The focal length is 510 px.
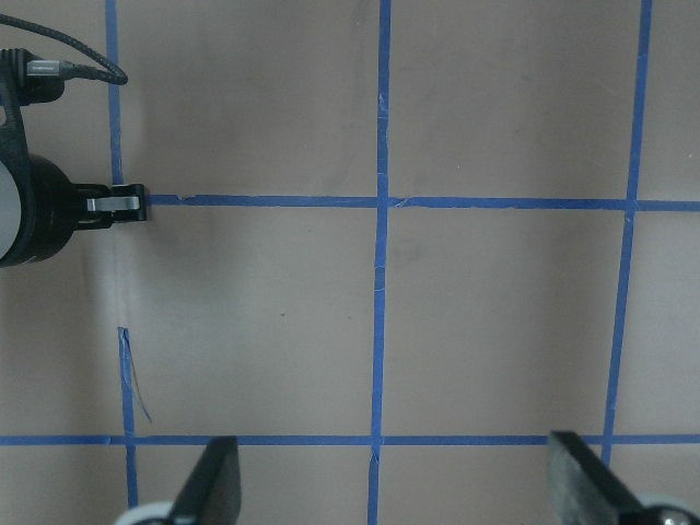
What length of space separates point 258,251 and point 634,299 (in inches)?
14.66

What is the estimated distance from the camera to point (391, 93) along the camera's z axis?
468mm

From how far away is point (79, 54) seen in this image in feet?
1.495

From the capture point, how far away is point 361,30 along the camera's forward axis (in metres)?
0.459

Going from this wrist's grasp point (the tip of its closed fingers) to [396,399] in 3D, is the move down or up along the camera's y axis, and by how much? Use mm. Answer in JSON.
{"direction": "down", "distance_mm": 80}

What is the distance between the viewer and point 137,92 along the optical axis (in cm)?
46.2

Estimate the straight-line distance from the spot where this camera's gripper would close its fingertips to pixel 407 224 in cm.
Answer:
34.2

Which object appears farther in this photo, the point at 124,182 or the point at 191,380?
the point at 191,380

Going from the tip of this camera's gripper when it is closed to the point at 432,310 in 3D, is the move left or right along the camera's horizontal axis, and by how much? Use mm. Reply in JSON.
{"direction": "right", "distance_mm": 67}

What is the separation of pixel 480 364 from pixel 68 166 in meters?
0.437

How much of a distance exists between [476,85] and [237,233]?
0.261 metres

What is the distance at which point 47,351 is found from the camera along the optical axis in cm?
49.6

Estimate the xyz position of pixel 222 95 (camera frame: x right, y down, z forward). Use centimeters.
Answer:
(-11.8, -15.2, 46.4)

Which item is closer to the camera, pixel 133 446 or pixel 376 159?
pixel 376 159

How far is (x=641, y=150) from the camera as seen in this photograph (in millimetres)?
481

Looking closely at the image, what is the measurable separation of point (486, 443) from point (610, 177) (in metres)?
0.290

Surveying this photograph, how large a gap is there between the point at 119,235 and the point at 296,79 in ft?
0.726

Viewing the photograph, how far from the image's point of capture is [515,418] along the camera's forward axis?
0.518 m

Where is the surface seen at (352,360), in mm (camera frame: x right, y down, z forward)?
(0, 97, 505)

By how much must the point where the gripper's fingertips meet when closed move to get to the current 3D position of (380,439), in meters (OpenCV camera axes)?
(0.016, 0.122, 0.358)

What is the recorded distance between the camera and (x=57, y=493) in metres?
0.518

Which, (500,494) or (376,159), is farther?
(500,494)

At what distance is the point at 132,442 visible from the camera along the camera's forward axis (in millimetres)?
511

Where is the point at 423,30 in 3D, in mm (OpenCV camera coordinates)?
(65, -210, 460)

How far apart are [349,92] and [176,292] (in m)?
0.250
